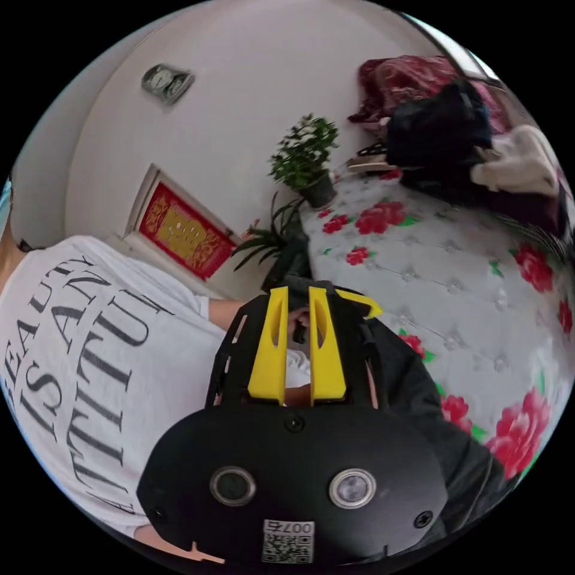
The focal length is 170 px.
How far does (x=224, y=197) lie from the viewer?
1.10m

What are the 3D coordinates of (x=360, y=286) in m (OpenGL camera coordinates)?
(0.191, 0.019, -0.424)

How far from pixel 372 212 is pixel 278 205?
2.338 feet

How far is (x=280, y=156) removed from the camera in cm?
62.6

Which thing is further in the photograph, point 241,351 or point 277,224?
point 277,224

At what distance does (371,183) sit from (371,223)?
0.33m

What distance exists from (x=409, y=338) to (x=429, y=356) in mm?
57

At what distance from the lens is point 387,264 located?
1.325 ft

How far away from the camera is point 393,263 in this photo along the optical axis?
1.287ft

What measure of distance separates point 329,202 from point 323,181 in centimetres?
12.4

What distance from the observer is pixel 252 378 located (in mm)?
63

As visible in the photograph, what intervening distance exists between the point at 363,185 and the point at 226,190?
94.0cm

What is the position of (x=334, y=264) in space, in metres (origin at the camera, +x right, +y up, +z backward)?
(0.150, 0.094, -0.534)

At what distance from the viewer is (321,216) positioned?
0.78m

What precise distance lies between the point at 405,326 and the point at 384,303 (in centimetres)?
7.6

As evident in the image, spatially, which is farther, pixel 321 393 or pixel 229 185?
pixel 229 185

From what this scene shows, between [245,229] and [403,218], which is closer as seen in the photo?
[403,218]

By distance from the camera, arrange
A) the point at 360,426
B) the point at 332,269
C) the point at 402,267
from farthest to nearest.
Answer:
the point at 332,269, the point at 402,267, the point at 360,426

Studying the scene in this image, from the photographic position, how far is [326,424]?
4.3 centimetres

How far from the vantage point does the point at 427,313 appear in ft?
0.90

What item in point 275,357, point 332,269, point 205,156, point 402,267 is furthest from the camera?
point 205,156

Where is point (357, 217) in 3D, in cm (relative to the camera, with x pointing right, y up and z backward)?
(27.4, 30.0, -59.3)

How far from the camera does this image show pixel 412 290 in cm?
32.3
